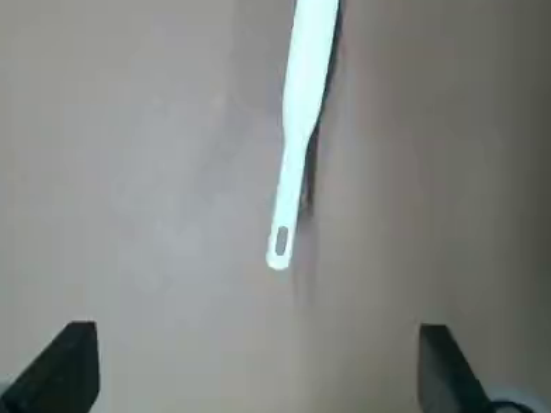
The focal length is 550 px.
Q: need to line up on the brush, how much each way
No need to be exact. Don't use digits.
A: right by one centimetre and up by four centimetres
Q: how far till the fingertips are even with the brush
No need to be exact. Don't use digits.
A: thirty-nine centimetres
